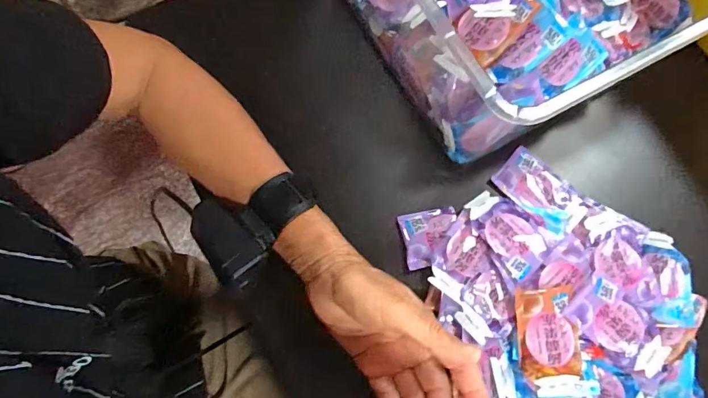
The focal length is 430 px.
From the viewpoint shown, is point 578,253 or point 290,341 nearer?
point 578,253

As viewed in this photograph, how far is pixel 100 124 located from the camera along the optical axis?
43.48 inches

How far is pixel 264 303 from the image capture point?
452 millimetres

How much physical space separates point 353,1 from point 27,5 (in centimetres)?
25.5

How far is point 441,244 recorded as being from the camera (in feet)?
1.17

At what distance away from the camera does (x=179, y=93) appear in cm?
32.1

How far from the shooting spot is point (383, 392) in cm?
30.9

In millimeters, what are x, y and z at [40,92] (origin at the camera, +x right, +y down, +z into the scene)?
(-207, -70, 284)

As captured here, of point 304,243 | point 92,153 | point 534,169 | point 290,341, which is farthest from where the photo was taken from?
point 92,153

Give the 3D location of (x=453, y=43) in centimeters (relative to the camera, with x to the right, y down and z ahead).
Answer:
(5.9, -9.2, 25.6)

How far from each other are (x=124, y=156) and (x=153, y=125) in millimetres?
906

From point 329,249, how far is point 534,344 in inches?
6.75

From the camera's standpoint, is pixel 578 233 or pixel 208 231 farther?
pixel 578 233

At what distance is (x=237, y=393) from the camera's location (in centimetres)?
46.0

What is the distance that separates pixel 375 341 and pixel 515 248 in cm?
13.6

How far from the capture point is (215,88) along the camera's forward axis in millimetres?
333

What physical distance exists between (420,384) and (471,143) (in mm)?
188

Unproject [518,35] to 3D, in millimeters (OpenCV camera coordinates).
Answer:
(124, -123, 324)

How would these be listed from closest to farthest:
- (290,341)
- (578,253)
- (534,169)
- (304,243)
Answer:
(304,243) → (578,253) → (534,169) → (290,341)

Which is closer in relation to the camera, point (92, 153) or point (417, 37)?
point (417, 37)

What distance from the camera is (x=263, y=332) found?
44.4cm

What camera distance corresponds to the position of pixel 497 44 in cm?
32.6

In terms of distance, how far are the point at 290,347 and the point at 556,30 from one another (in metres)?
0.37
